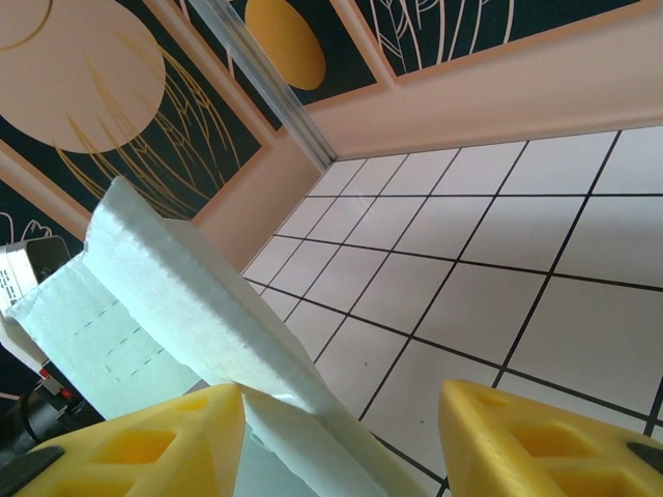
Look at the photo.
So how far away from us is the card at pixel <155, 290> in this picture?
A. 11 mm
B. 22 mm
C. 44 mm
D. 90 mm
D. 90 mm
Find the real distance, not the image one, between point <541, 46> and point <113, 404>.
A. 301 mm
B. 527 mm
B. 527 mm
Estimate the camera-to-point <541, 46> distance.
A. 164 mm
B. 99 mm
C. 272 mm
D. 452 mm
D. 452 mm
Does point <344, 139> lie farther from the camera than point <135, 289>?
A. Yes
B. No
A. Yes
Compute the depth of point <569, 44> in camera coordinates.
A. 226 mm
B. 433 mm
B. 433 mm
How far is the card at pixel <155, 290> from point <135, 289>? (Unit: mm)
8 mm.
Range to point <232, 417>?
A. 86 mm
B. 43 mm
A. 86 mm
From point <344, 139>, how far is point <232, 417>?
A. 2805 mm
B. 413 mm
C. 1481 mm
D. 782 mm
D. 782 mm
